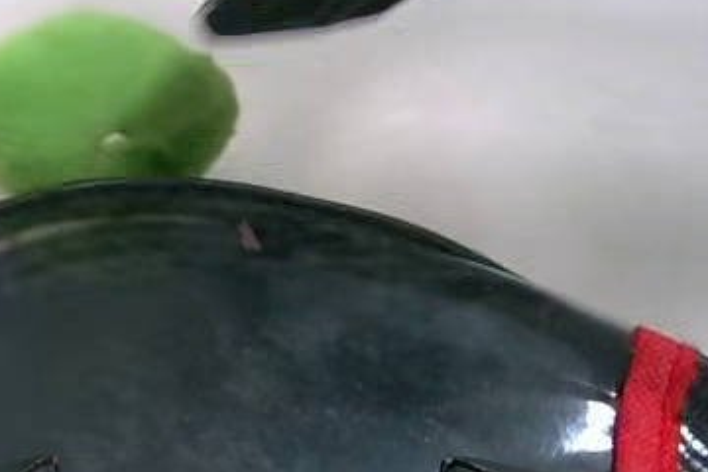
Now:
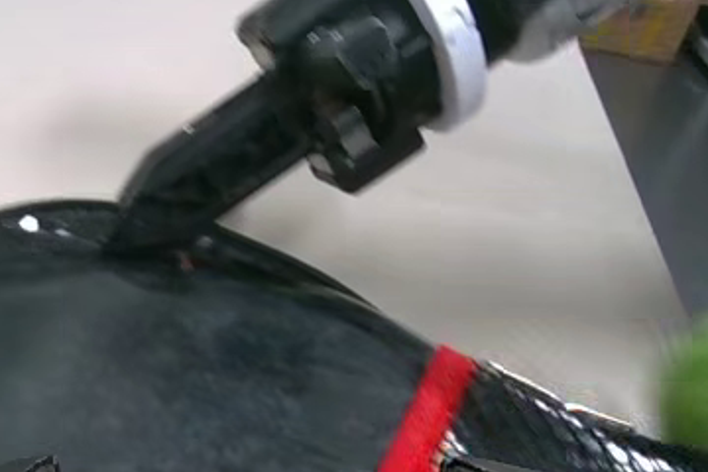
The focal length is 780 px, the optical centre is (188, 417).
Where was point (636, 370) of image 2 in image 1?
out of view
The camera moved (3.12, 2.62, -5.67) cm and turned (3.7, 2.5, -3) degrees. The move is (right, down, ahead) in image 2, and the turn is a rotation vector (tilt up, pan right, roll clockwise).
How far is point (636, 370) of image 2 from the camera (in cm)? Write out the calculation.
Match in image 1: out of view, so can't triangulate
Depth by eye ≈ 25.1 cm
